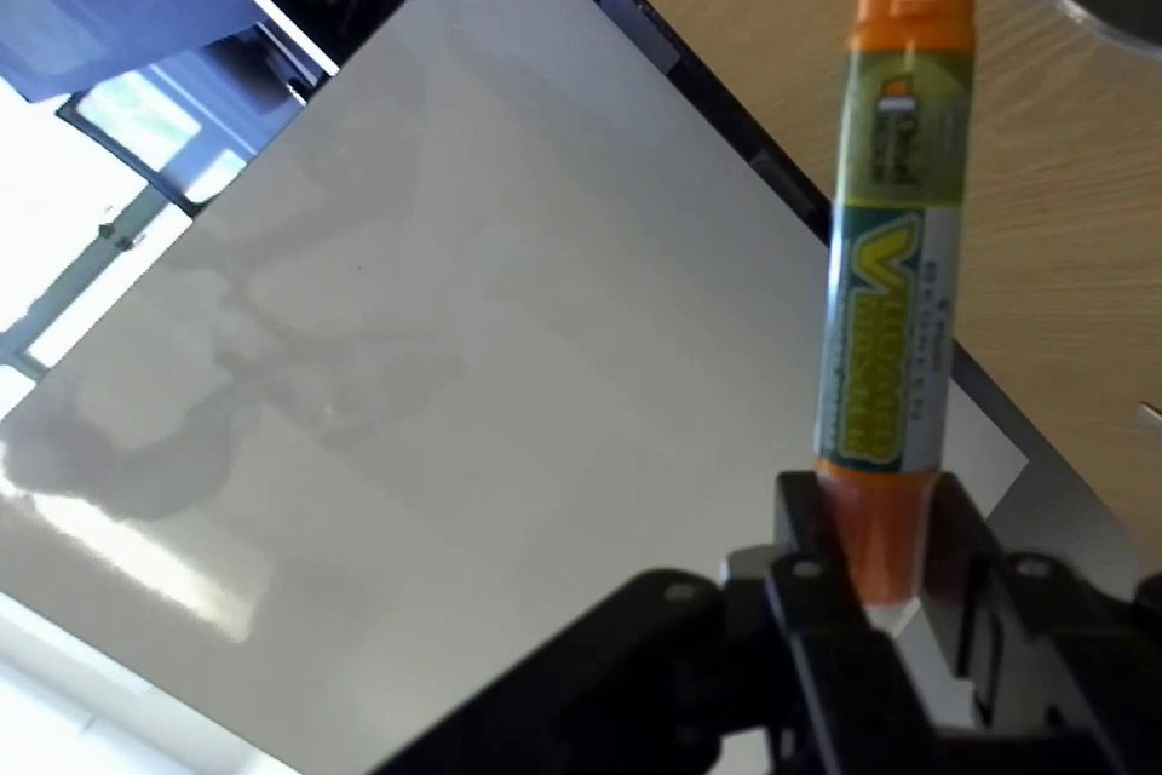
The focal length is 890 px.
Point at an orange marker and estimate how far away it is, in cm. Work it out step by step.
Location: (910, 42)
Endpoints: (829, 288), (954, 298)
Size in pixels = √((954 - 829)² + (298 - 288)²) = 125 px
Actual size ≈ 2.0 cm
Distance = focal length · actual size / size in pixels = 890 · 2.0 / 125 = 14.2 cm
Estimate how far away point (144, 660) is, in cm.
70.4
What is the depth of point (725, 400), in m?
0.841
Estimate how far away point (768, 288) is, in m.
0.848
